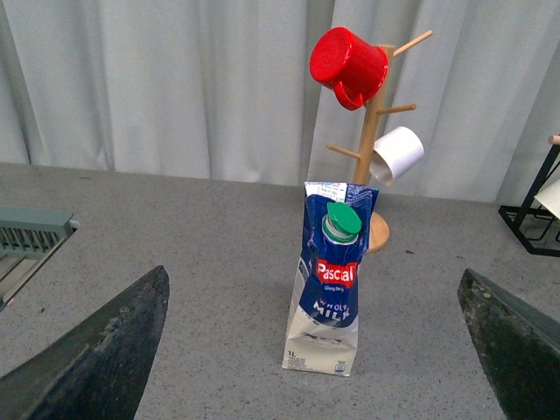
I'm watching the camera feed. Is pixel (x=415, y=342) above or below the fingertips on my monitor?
Below.
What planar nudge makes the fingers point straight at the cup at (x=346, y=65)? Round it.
Right 3in, up 1in.
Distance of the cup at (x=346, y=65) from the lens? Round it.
~15in.
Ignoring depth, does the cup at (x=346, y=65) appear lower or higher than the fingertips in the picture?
Higher.
